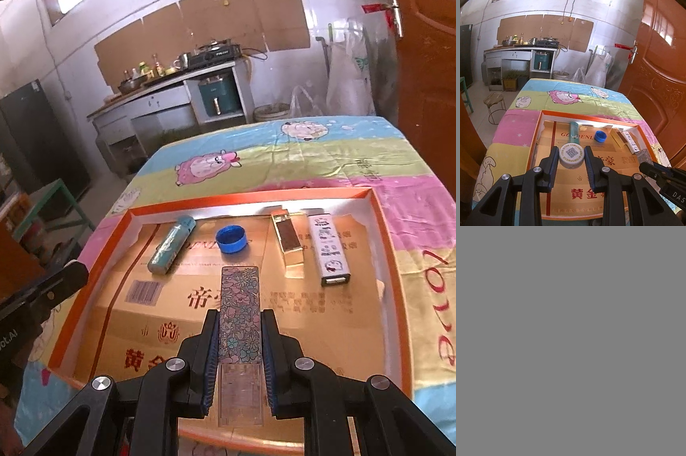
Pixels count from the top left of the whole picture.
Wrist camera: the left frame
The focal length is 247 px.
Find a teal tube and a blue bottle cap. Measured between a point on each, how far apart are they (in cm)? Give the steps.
Teal tube: at (172, 249), depth ≈ 25.3 cm
Blue bottle cap: at (231, 239), depth ≈ 24.9 cm
Offset in the image plane ≈ 6.4 cm
Depth offset = 25.3 - 24.9 = 0.4 cm
Distance = sqrt(offset in the image plane^2 + depth offset^2) = sqrt(6.4^2 + 0.4^2) = 6.4 cm
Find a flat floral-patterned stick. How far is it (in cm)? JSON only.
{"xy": [240, 310], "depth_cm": 11.4}
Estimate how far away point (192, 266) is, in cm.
24.3
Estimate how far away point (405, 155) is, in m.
0.30
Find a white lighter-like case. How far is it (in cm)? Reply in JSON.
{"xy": [328, 247], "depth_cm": 20.5}
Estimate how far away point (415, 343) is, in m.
0.14
